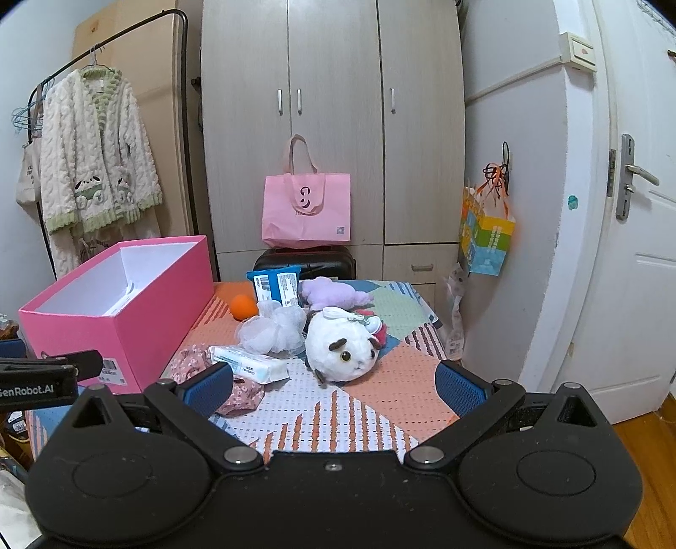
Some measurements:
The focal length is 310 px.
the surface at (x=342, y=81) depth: 39.3 inches.
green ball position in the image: Not visible.
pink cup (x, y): Not in the image.
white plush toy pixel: (x=344, y=348)
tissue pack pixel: (x=249, y=362)
